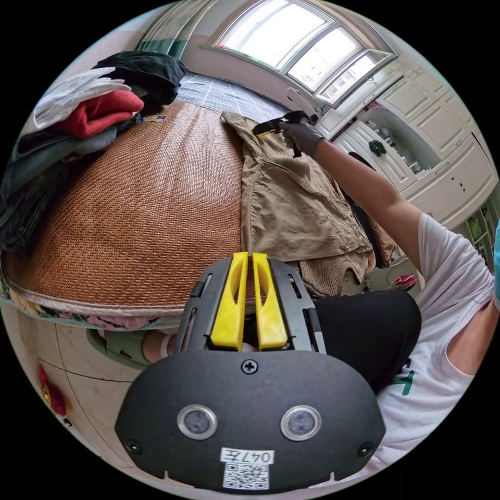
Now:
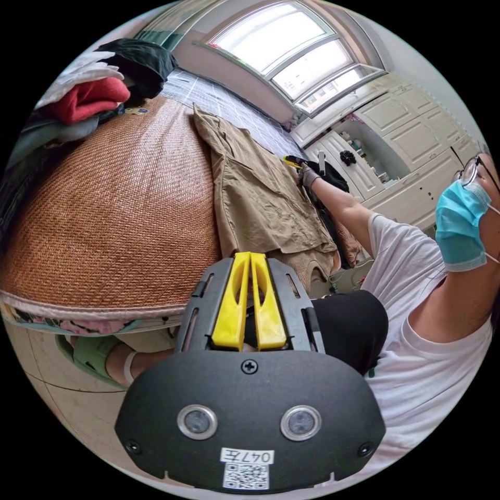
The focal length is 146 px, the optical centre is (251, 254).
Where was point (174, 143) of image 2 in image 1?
[196, 145]
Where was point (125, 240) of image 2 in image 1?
[150, 242]
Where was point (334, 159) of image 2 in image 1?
[364, 150]
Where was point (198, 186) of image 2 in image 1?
[222, 186]
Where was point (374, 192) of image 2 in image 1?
[407, 184]
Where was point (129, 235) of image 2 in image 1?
[154, 237]
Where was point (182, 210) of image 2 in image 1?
[207, 211]
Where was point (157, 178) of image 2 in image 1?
[181, 181]
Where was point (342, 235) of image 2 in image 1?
[377, 231]
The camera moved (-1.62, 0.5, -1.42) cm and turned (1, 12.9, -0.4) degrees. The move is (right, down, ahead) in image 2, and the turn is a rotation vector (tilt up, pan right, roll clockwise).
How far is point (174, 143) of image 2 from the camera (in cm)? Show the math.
Same point in image 1: (196, 145)
Lens distortion: too large to triangulate
Depth by eye: about 42.8 cm
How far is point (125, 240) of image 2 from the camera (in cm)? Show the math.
Same point in image 1: (150, 242)
Lens distortion: too large to triangulate
Depth by eye: about 22.5 cm
